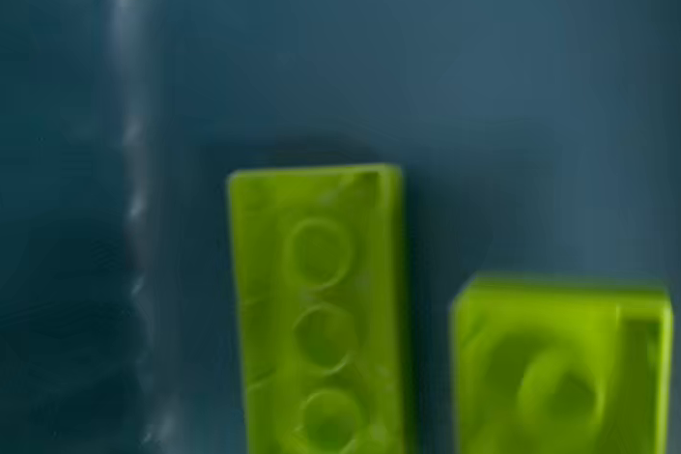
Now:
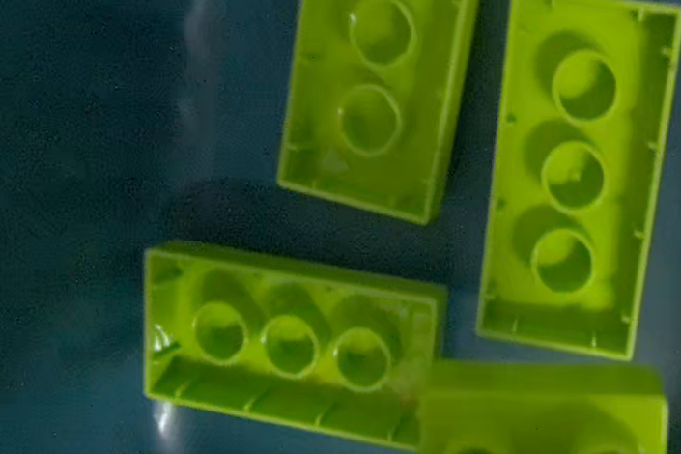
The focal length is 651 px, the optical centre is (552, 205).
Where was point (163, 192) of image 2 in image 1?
out of view
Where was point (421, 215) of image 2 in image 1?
out of view
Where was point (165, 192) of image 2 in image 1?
out of view
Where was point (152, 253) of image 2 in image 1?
out of view
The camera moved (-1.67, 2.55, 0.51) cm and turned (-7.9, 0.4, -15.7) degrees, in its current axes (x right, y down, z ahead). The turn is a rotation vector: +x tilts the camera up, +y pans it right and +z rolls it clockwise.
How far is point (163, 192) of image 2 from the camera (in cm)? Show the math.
In image 1: out of view, so can't triangulate
Estimated depth ≈ 14.3 cm
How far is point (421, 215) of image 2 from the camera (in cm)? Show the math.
In image 1: out of view, so can't triangulate
Estimated depth ≈ 13.5 cm
